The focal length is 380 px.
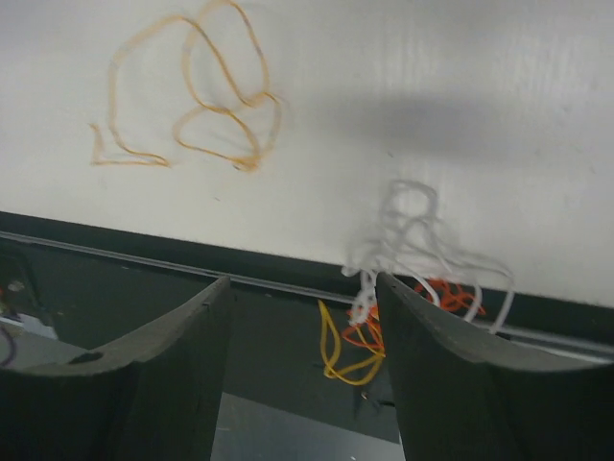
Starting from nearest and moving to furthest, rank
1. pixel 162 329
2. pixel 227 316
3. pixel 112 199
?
1. pixel 162 329
2. pixel 227 316
3. pixel 112 199

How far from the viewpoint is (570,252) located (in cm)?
21.6

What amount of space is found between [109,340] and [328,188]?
325 mm

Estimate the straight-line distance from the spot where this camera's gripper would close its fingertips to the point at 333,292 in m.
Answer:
0.143

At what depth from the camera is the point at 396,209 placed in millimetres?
242

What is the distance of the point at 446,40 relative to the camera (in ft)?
0.638

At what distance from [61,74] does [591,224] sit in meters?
0.381

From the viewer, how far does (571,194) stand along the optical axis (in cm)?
20.3

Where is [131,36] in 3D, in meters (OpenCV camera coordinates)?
(-0.122, -0.138, 0.257)

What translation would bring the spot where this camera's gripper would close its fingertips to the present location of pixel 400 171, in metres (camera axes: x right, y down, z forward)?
(0.058, -0.057, 0.082)

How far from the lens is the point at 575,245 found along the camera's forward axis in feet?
0.699

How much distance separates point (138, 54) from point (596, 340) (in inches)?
14.08

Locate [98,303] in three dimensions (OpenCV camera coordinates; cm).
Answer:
(-22.3, 7.1, 39.4)

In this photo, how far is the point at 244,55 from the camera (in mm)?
235

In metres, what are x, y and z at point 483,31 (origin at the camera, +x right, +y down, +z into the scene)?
(0.088, -0.103, 0.187)

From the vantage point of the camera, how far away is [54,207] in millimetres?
362

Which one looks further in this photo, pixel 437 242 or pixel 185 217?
pixel 185 217

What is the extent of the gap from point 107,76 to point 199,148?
0.290 feet

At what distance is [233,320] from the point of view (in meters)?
0.331

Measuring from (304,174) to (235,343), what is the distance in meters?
0.177

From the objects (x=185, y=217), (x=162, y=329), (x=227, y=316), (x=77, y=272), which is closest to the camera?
(x=162, y=329)

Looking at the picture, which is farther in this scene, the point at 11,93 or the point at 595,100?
the point at 11,93

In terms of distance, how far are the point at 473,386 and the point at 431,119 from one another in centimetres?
18.1

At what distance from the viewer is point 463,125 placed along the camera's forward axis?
0.682 ft

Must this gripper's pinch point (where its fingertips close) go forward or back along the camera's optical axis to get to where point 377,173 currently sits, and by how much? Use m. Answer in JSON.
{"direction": "forward", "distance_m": 0.087}

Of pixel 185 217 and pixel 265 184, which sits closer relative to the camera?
pixel 265 184

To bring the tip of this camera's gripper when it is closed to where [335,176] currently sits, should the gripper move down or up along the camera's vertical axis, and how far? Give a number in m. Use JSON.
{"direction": "up", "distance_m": 0.057}
